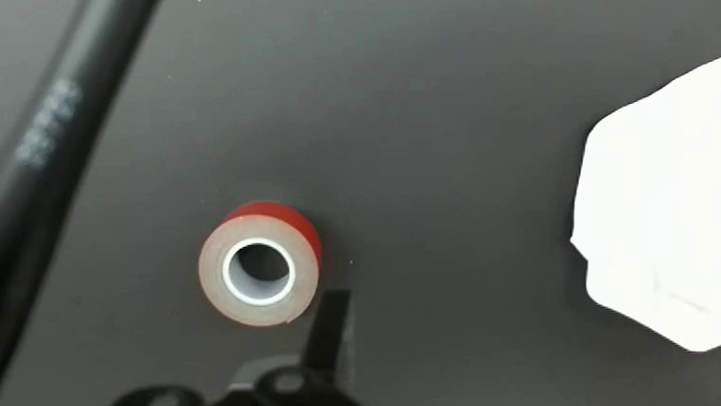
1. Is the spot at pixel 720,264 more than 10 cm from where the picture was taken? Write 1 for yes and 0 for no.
1
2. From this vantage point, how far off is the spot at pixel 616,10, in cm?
The distance between the lens and the spot at pixel 616,10 is 30.2 cm.
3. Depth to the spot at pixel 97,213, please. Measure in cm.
The spot at pixel 97,213 has a depth from the camera of 33.1 cm.
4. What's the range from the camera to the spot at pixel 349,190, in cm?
Measured from the camera, the spot at pixel 349,190 is 32.6 cm away.
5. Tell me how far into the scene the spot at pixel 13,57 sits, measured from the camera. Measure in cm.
Along the camera's viewing axis, the spot at pixel 13,57 is 31.4 cm out.
